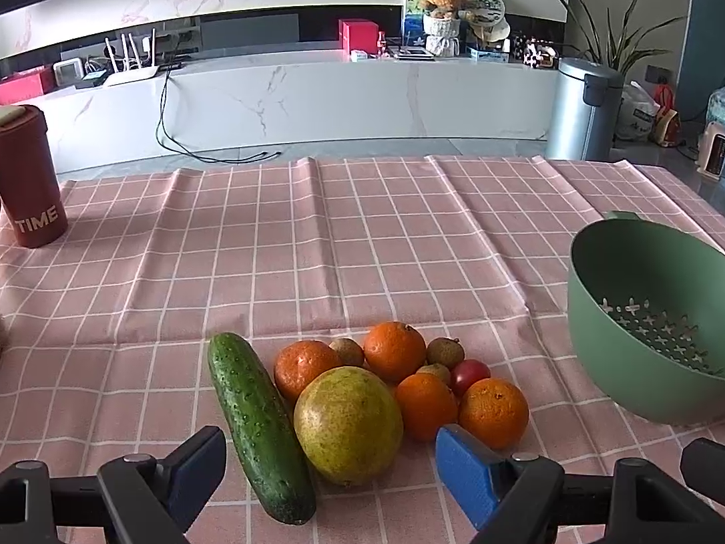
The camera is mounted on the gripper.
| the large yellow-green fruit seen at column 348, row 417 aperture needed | 5.7cm |
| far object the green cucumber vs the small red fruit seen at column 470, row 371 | the small red fruit |
